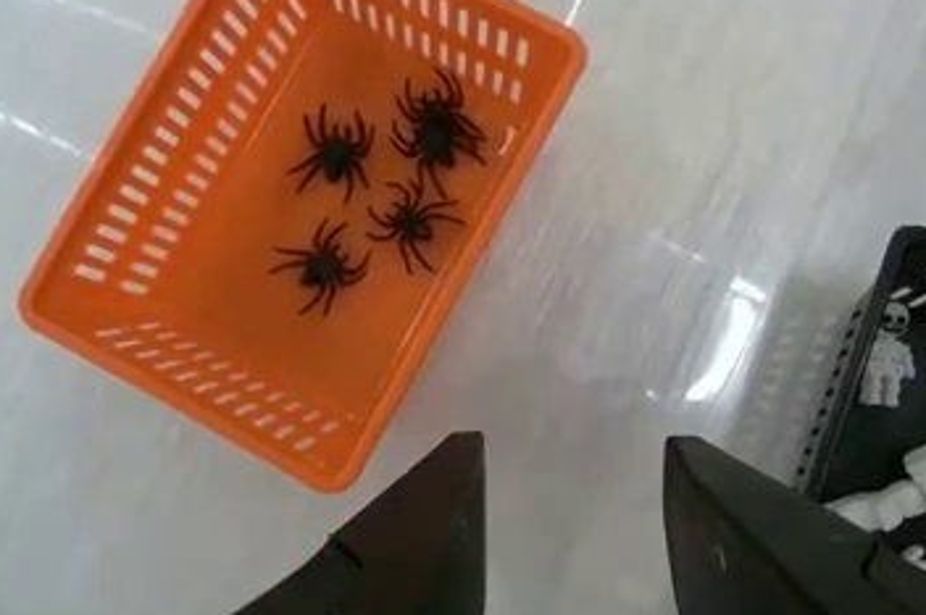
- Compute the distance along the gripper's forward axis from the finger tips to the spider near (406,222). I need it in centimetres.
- 19.6 cm more.
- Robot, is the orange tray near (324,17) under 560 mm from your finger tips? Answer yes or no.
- Yes.
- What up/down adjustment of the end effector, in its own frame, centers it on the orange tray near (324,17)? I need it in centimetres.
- It's 5.5 cm up.
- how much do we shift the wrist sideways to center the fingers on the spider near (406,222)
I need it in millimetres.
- Estimate: 43 mm to the left.
